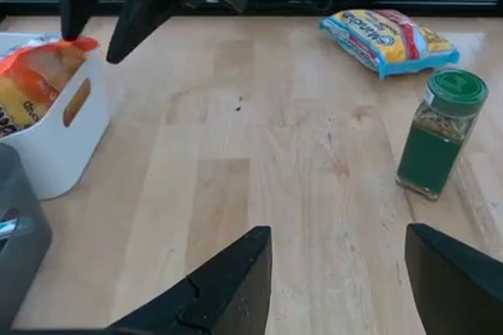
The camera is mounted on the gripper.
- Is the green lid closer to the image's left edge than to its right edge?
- No.
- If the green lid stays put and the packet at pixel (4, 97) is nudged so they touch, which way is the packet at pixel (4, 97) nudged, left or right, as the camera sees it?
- Right.
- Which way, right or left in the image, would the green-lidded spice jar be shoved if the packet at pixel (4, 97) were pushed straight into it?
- Right.
